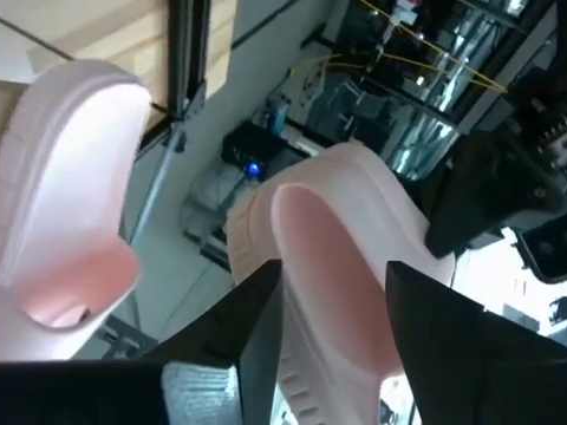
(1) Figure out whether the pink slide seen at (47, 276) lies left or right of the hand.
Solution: From what I can see, left.
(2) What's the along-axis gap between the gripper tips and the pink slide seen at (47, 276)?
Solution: Estimated 10.5cm.
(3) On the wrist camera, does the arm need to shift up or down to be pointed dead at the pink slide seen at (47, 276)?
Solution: Down, in the camera frame.
